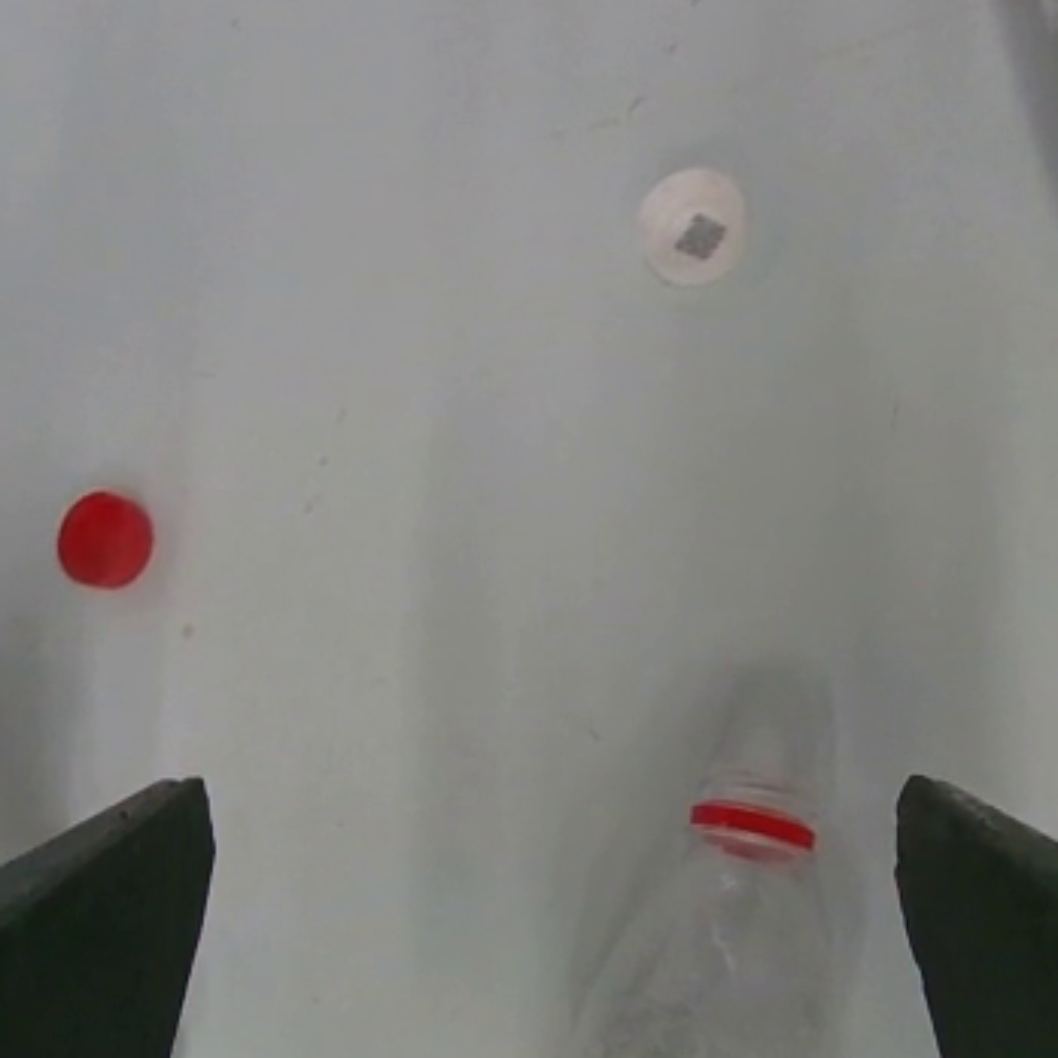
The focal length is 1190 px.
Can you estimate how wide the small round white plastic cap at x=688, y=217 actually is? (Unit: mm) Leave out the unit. 31
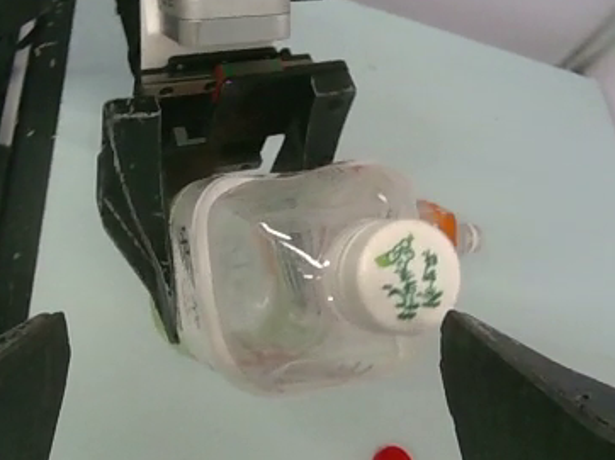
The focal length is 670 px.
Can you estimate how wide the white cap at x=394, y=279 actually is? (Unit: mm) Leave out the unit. 33
